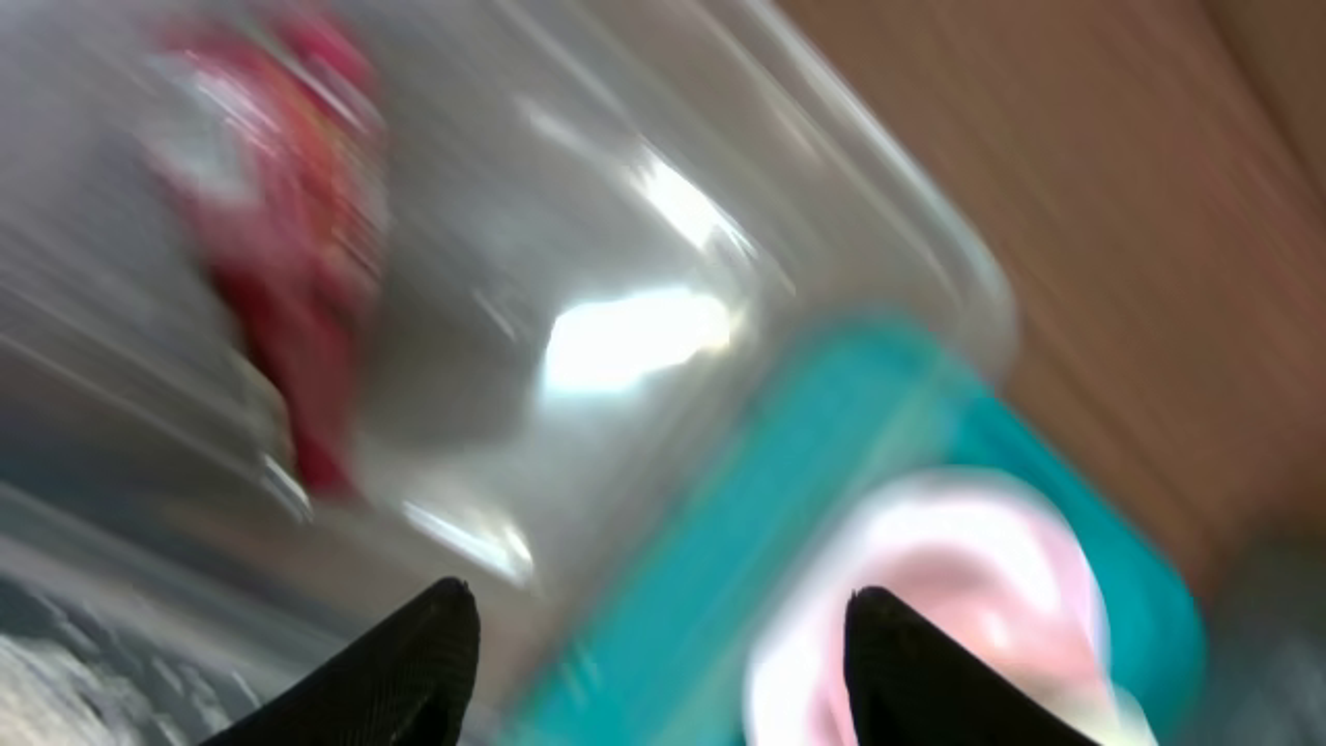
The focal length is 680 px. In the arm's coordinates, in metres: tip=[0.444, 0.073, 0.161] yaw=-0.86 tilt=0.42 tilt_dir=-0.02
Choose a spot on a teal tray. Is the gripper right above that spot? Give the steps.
Teal tray: pixel (873, 400)
Going straight down, the gripper lands at: (535, 401)
Gap right in the image ≈ 0.144 m
Gap up in the image ≈ -0.006 m
Image right, in the arm's axes = (cos(yaw), sin(yaw)) = (cos(-0.86), sin(-0.86)) = (0.652, -0.758)
Image up, in the arm's axes = (-sin(yaw), cos(yaw)) = (0.758, 0.652)
Move = gap right * image right + gap up * image up = 0.144 * (0.652, -0.758) + (-0.006) * (0.758, 0.652) = (0.089, -0.113) m
New position = tip + move = (0.444, 0.073) + (0.089, -0.113) = (0.533, -0.040) m
Distance to move = sqrt(0.089^2 + (-0.113)^2) = 0.144 m
Lined up (within 0.02 m)? 0.144 >= 0.02, so no
